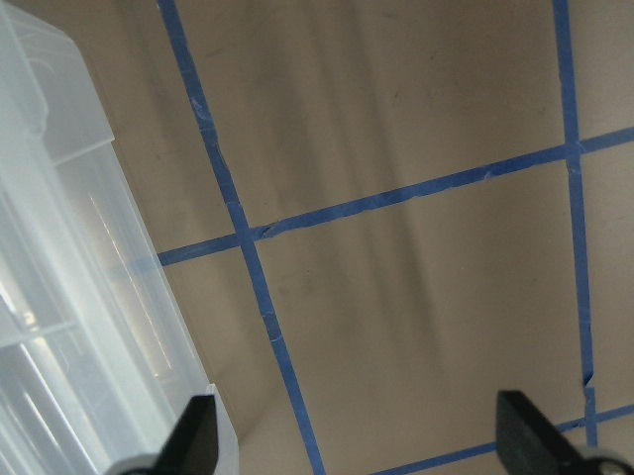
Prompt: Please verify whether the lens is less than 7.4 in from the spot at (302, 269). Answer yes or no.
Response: No

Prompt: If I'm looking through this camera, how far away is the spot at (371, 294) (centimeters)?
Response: 34.4

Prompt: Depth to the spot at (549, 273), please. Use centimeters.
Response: 35.0

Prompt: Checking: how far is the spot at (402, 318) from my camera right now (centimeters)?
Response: 35.3

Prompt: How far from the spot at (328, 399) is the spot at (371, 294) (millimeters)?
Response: 97

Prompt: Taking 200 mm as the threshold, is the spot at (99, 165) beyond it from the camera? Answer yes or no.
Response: Yes

